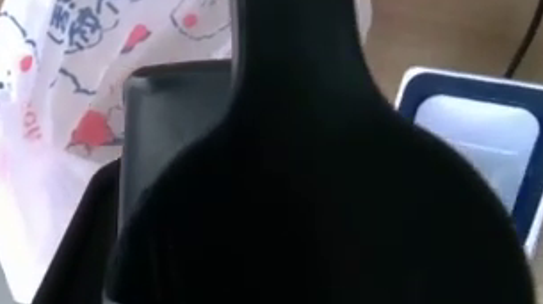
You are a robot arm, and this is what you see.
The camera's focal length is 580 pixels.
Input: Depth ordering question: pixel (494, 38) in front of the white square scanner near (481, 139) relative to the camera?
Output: No.
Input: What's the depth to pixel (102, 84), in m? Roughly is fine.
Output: About 0.49m.
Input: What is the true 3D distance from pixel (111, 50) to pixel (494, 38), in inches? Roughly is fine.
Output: About 11in.
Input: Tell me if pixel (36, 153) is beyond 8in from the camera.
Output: Yes.
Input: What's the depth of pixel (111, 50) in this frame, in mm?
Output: About 475mm.
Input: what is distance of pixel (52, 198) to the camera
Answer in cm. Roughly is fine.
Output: About 40cm.
